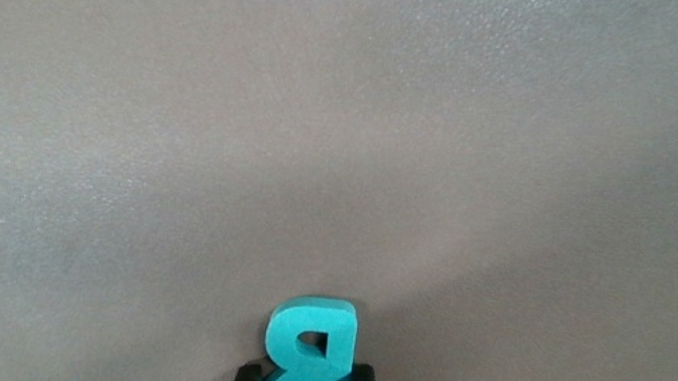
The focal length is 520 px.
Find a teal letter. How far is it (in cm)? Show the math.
Location: (306, 358)
Edges: (267, 352), (353, 361)
Size in the image = √((353 - 267)² + (361 - 352)²) = 86 px
True size ≈ 2.4 cm
Depth = focal length · true size / size in the image = 520 · 2.4 / 86 = 14.5 cm
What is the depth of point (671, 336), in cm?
15.0
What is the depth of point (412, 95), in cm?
14.0
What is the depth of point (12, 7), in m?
0.14
